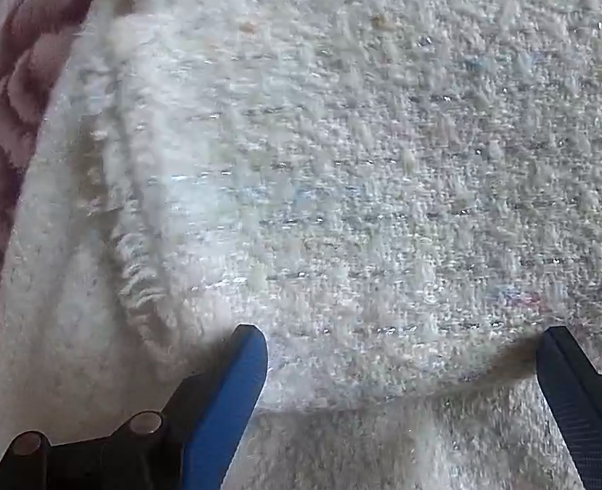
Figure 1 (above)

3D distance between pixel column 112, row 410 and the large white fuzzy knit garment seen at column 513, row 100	18 cm
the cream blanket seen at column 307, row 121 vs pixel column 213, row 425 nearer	pixel column 213, row 425
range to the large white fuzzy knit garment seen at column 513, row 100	11 cm
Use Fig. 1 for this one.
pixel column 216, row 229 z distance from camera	14 cm
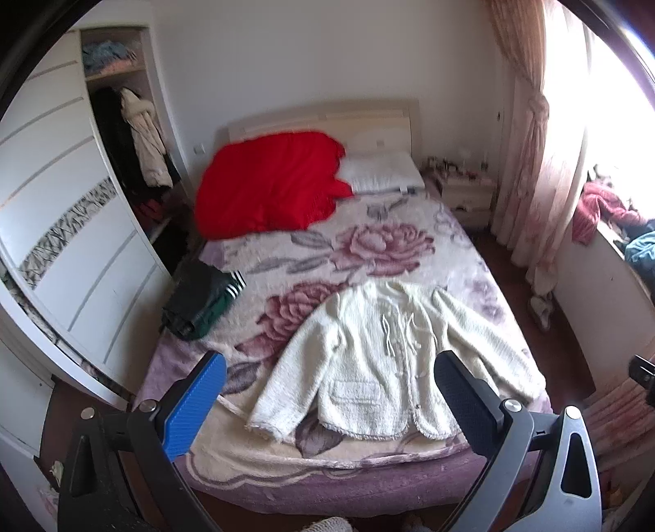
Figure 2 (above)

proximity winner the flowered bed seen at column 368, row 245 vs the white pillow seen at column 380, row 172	the flowered bed
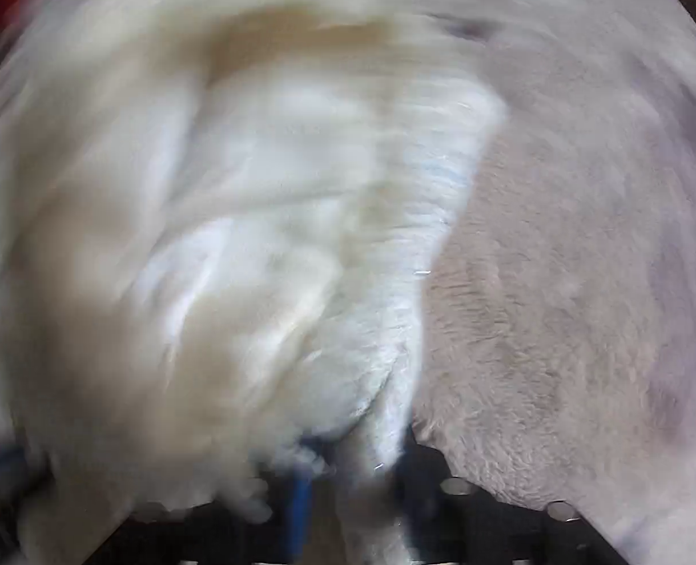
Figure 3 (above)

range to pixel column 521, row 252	10 cm
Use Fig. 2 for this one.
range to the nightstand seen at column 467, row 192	159 cm
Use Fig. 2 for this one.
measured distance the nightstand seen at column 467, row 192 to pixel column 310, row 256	136 cm
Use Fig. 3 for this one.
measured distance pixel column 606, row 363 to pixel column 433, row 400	6 cm
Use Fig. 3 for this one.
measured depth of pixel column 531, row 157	12 cm
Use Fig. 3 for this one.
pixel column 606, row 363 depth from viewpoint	9 cm
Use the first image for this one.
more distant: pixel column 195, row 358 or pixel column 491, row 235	pixel column 195, row 358
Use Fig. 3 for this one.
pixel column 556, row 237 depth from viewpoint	10 cm
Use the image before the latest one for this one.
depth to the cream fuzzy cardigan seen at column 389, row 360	71 cm
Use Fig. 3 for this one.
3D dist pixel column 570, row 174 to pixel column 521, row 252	4 cm
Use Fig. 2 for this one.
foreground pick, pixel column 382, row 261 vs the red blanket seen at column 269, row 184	pixel column 382, row 261
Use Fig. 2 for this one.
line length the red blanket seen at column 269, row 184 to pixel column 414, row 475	138 cm
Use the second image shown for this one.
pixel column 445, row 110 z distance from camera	144 cm
